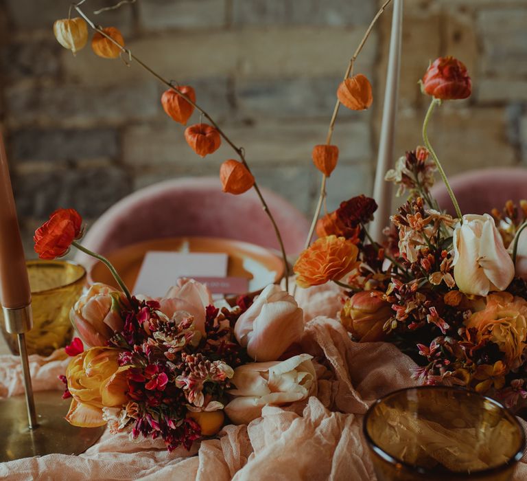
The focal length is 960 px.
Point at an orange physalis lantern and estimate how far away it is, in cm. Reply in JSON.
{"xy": [178, 103], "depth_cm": 113.9}
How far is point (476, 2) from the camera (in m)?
2.86
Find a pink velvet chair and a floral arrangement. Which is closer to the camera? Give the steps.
Pink velvet chair: at (195, 216), depth ~ 217.6 cm
Floral arrangement: at (174, 353), depth ~ 104.0 cm
Compare the depths: 104.0 < 217.6
Closer: floral arrangement
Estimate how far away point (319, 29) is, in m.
2.89
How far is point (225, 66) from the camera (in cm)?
294.0
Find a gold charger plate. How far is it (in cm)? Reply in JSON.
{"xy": [236, 264], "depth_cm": 162.6}
